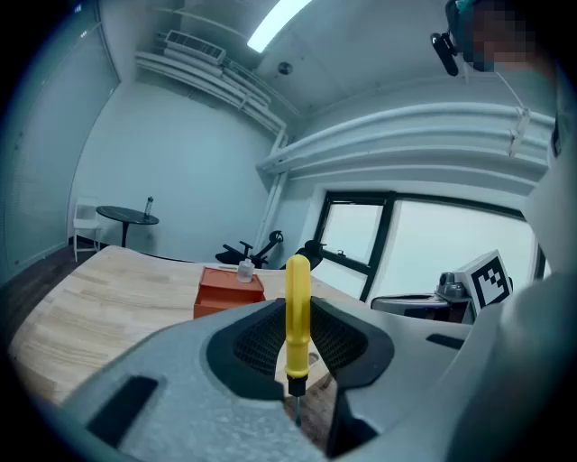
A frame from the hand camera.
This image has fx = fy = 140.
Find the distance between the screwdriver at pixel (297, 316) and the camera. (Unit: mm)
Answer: 97 mm
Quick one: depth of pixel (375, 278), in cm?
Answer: 122.4 cm
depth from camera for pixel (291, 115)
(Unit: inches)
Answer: 85.3 in
